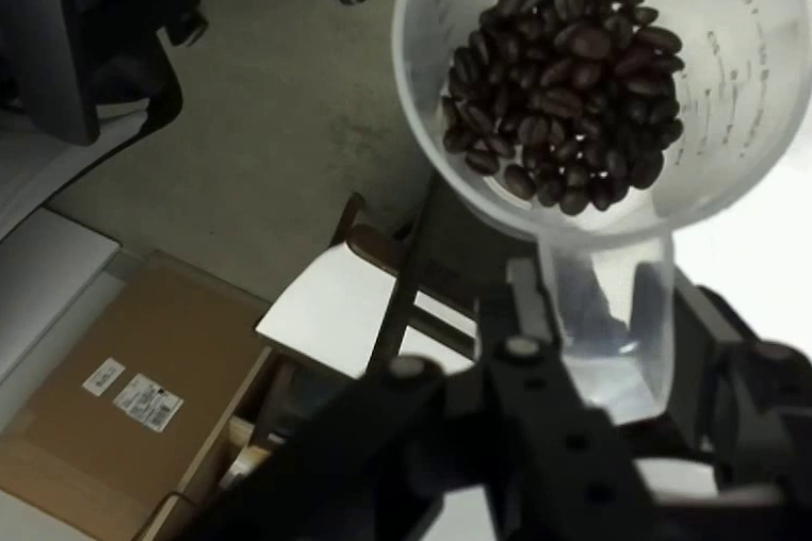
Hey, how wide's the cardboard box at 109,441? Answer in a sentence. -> The real width of the cardboard box at 109,441 is roughly 84.1 centimetres.
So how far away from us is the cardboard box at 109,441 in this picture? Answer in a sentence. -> The distance between the lens and the cardboard box at 109,441 is 227.5 centimetres.
